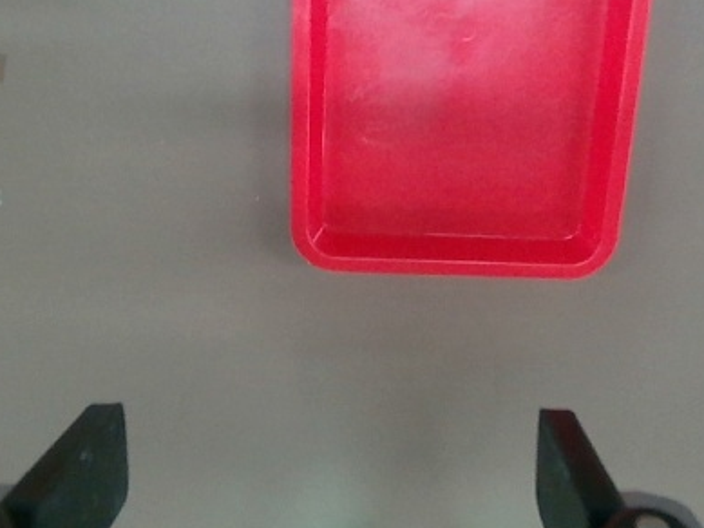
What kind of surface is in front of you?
It's a plain, smooth-looking grey surface with a faint sheen.
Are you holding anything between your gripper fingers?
No, there's nothing between them.
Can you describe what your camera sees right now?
I see a shallow red tray with rounded corners, partly cut off by the top edge of the view, and it looks empty in the part I can see. It's on a plain grey surface. Two dark gripper fingers show at the bottom left and bottom right.
how far ahead of the gripper tips is the red tray @ [317, 56] along its axis
Report lengths in centimeters. Round it. Digits only.
39
Operator question: how far should I jog the arm left/right and up/down to center on the red tray @ [317, 56]? Report lengths in centimeters. Round it. Digits only. Positive means right and up.
(-4, +10)
